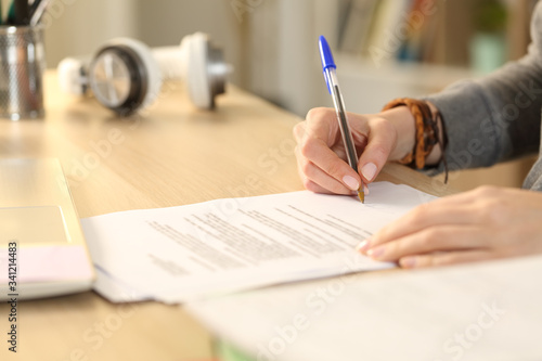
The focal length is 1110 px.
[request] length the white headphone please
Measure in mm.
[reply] Roughly 177 mm.
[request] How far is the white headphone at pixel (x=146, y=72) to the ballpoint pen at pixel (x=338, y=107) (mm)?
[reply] Roughly 325 mm.
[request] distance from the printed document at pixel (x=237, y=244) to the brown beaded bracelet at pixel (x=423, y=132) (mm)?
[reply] Roughly 293 mm.
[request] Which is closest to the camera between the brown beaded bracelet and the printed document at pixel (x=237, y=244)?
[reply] The printed document.
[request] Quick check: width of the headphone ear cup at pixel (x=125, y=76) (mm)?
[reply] Roughly 70 mm.
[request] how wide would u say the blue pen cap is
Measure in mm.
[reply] Roughly 9 mm.
